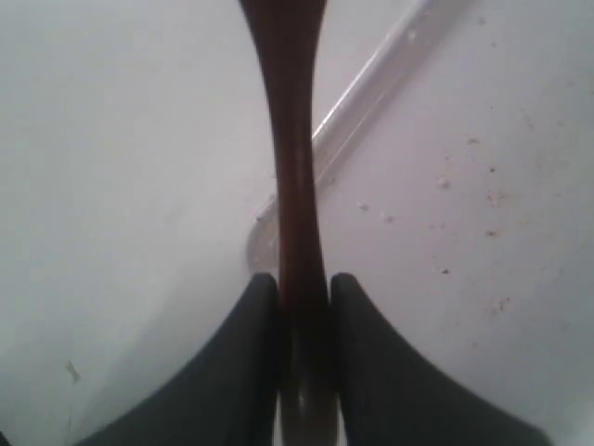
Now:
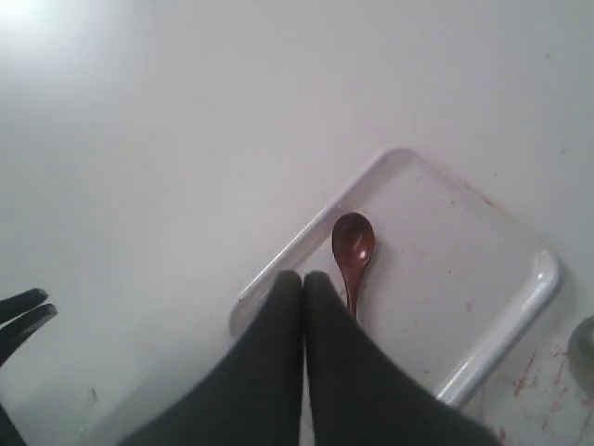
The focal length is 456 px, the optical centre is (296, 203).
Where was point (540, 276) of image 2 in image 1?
out of view
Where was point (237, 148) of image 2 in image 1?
out of view
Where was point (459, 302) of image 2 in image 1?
out of view
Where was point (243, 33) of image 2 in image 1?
out of view
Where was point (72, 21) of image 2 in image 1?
out of view
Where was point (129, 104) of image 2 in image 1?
out of view
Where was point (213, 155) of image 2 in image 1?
out of view
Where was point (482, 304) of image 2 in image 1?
out of view
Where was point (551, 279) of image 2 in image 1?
out of view
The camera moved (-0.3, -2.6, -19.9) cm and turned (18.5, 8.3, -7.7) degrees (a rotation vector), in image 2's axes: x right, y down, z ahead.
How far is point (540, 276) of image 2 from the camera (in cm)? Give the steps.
Match in image 1: out of view, so can't triangulate
Depth by eye: about 41.1 cm
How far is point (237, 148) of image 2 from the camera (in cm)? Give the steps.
Match in image 1: out of view, so can't triangulate
Depth by eye: about 50.3 cm
